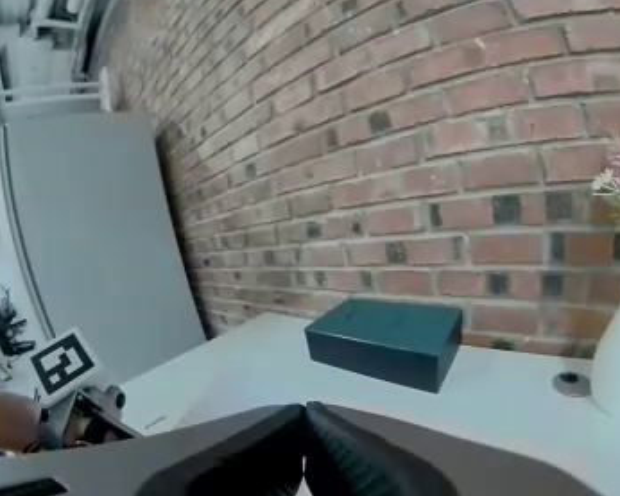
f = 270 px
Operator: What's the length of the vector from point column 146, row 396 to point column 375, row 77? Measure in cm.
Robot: Best guess: 76.2 centimeters.
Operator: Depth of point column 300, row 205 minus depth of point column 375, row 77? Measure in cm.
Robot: Point column 300, row 205 is 18.7 centimeters farther back.
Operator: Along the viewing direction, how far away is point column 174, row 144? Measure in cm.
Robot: About 95.5 centimeters from the camera.
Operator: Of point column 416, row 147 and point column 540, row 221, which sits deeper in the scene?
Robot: It's point column 416, row 147.
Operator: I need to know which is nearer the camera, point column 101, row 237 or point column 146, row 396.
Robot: Point column 146, row 396, by the look of it.
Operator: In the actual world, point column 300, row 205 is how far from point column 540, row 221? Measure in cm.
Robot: I'd say 47.4 centimeters.
